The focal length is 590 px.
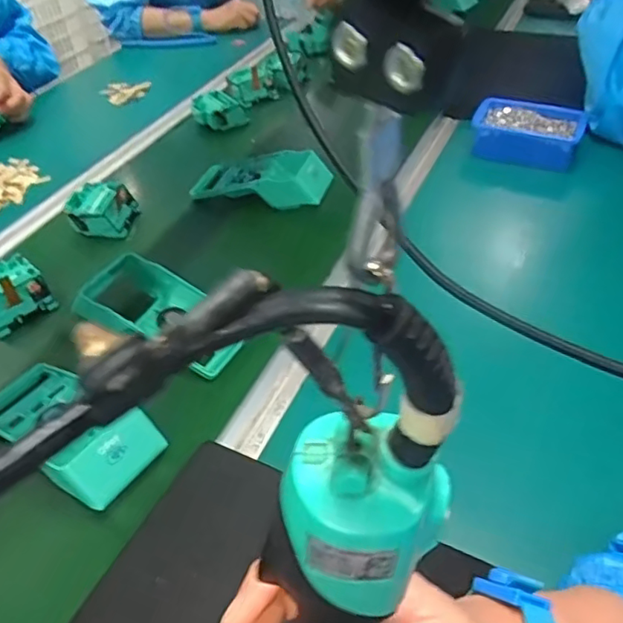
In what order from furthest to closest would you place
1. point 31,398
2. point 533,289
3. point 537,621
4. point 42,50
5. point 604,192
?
point 42,50, point 533,289, point 604,192, point 31,398, point 537,621

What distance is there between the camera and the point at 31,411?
53.9 cm

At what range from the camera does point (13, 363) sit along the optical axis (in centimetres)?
62.0

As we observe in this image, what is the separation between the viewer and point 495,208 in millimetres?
838

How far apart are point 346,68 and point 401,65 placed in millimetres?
122

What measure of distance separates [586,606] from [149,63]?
1249 millimetres

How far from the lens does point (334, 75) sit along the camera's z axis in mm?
1285

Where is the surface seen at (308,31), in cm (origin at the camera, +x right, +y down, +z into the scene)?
(-0.5, -57.5, 120.4)

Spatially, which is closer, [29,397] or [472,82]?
[29,397]

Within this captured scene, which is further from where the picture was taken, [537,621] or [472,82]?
[472,82]

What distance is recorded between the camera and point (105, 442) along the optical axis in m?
0.468

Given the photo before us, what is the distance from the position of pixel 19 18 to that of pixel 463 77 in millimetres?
903

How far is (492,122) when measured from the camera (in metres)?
0.857

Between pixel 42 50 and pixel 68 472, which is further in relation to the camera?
pixel 42 50

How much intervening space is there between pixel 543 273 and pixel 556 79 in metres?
0.535

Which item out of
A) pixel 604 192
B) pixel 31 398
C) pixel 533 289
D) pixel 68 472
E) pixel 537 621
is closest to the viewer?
pixel 537 621

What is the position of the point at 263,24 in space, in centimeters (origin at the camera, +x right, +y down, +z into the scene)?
(-10.6, -63.2, 129.3)

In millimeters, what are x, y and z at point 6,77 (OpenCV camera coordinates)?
(-501, -383, 961)

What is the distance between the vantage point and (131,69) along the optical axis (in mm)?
1202

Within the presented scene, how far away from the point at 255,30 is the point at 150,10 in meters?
0.230

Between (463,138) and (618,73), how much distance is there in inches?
8.86

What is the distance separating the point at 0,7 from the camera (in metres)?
1.063

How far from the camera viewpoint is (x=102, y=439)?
1.535ft
